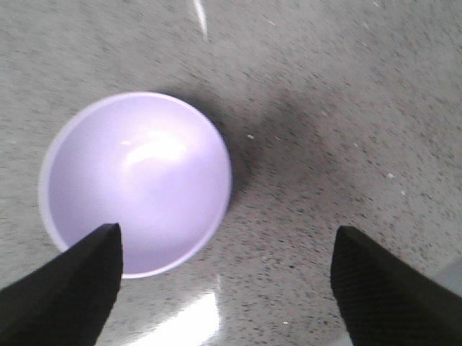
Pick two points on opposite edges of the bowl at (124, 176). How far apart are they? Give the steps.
Real span ≈ 13.2 cm
Endpoints: (51, 145), (222, 219)
Span in pixels = sqrt((222 - 51)^2 + (219 - 145)^2) = 186 px
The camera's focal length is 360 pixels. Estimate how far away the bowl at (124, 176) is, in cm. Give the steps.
Depth = focal length * real span / span in pixels = 360 * 13.2 / 186 = 25.5 cm
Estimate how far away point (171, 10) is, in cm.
30.4
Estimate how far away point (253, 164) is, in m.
0.281
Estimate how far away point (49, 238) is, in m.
0.274
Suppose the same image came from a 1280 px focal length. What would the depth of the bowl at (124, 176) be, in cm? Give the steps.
Depth = focal length * real span / span in pixels = 1280 * 13.2 / 186 = 90.8 cm
